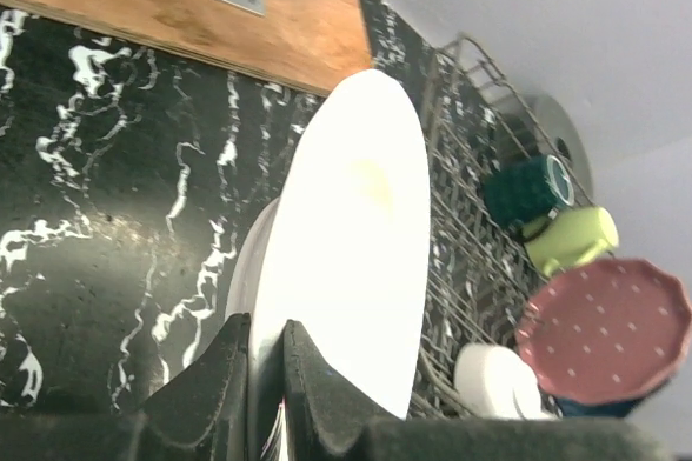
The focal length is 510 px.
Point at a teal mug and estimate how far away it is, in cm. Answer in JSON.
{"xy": [529, 191], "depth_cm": 66.3}
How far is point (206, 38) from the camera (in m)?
0.430
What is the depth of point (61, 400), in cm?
29.5
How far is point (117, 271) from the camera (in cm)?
33.7
